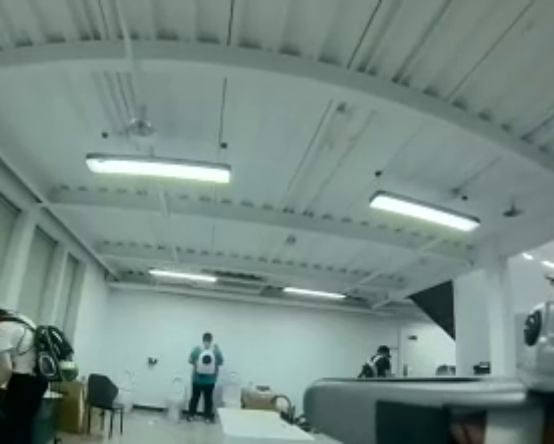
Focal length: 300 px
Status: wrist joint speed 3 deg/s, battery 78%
Give the depth of the surface at x=426, y=428 relative to the camera. [cm] 9 centimetres
How far into the scene is the surface at x=416, y=344, counting from the camera? [cm] 519 centimetres
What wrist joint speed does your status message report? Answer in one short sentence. The wrist joint speed is 3 deg/s.
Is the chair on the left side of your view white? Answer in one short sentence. No, the chair is dark.
Let me know the depth of the person seen at x=5, y=394. [cm] 122 centimetres
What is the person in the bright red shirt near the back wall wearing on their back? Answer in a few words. A white backpack, but the shirt is teal.
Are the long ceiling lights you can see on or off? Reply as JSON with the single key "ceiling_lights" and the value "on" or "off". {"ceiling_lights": "on"}
